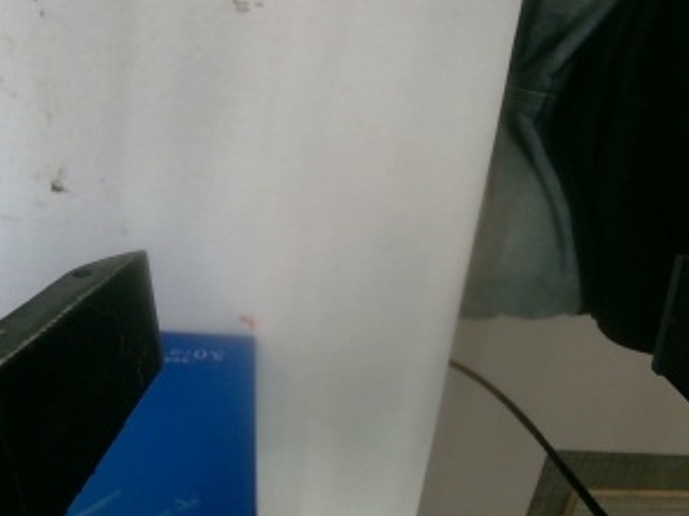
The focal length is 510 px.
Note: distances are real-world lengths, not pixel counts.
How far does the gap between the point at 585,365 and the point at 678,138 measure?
96.7cm

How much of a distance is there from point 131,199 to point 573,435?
1287 mm

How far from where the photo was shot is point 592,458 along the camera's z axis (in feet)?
4.226

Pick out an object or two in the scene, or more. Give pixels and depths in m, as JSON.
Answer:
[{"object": "white table cover", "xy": [246, 148], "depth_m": 0.296}, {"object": "carton", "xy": [197, 440], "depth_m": 0.229}]

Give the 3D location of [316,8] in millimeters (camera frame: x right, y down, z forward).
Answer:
(-15, -138, 278)

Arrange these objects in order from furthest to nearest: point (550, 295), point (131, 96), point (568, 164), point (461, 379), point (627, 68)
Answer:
1. point (461, 379)
2. point (550, 295)
3. point (568, 164)
4. point (627, 68)
5. point (131, 96)

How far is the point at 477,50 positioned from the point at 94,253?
257 millimetres

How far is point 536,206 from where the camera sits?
43.4cm

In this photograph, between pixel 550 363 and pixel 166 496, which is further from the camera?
pixel 550 363

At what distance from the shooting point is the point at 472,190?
32.8 centimetres

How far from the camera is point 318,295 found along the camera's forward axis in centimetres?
33.3

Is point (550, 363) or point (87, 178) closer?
point (87, 178)

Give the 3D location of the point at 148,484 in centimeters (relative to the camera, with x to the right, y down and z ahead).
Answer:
(-7.7, 8.9, 20.0)

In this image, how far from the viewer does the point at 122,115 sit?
0.918ft

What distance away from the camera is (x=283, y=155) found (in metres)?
0.301

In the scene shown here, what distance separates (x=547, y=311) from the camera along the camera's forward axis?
471 millimetres

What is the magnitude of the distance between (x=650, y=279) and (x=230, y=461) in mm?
350

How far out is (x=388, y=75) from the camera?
296 millimetres
